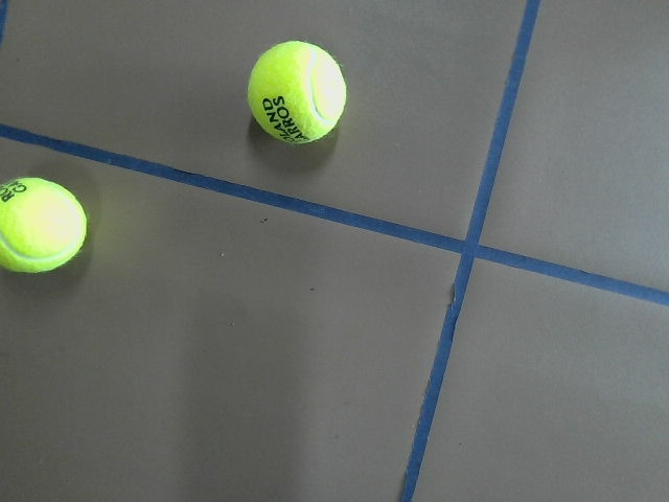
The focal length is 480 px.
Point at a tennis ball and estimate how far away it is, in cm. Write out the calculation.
Location: (296, 83)
Edges: (296, 41), (296, 142)
Size in pixels = 142 - 41 = 101 px
True size ~ 6.5 cm
Depth = focal length * true size / size in pixels = 480 * 6.5 / 101 = 30.9 cm
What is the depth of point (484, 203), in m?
0.371
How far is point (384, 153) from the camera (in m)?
0.373
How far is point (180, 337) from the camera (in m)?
0.376
